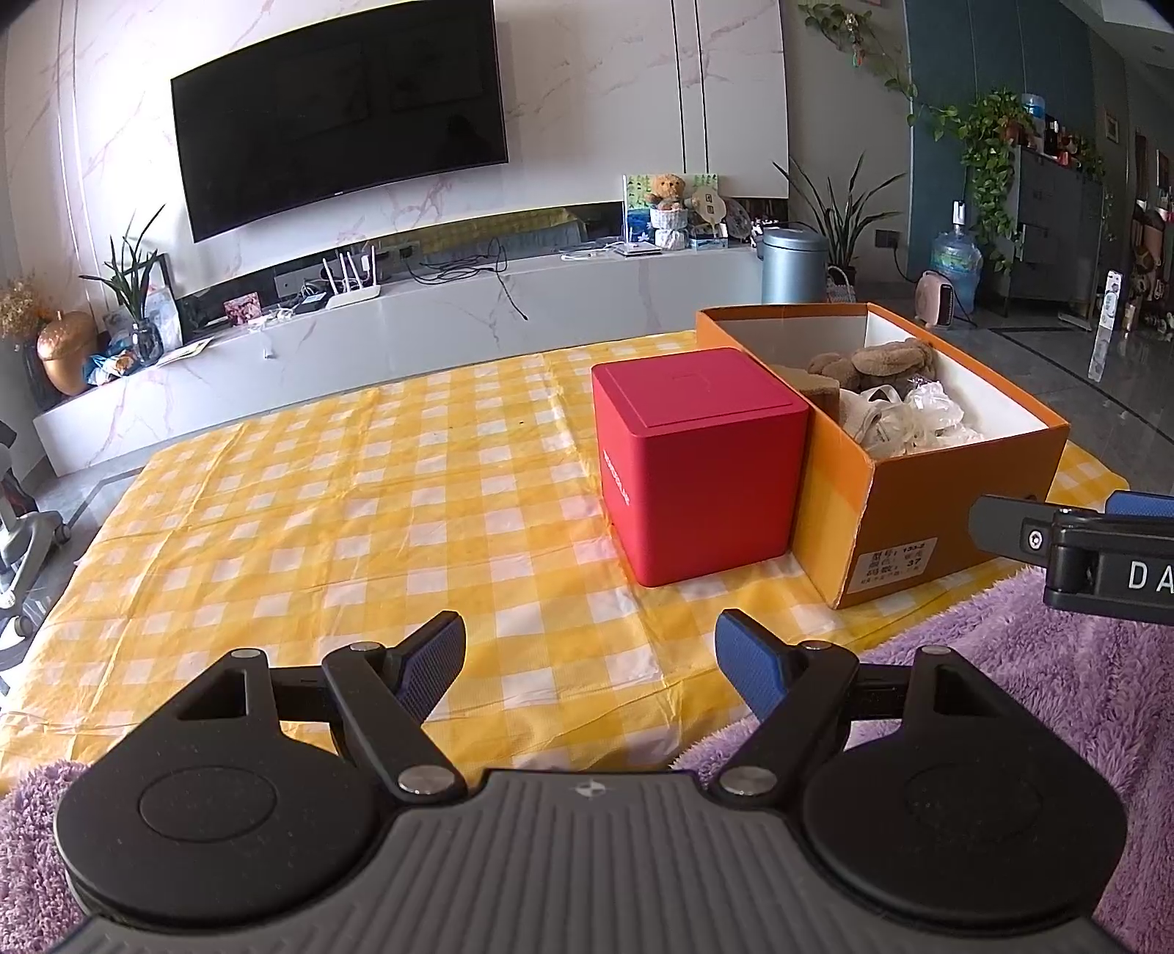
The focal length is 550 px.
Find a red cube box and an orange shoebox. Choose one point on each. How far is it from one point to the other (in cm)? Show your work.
Red cube box: at (703, 439), depth ≈ 30.5 cm
Orange shoebox: at (878, 528), depth ≈ 28.8 cm
Difference in the image plane ≈ 11.6 cm
Depth difference = 30.5 - 28.8 = 1.7 cm
Distance = √(difference in the image plane² + depth difference²) = √(11.6² + 1.7²) = 11.7 cm
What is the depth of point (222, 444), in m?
0.610
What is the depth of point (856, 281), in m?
2.249
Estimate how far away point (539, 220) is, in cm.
185.2
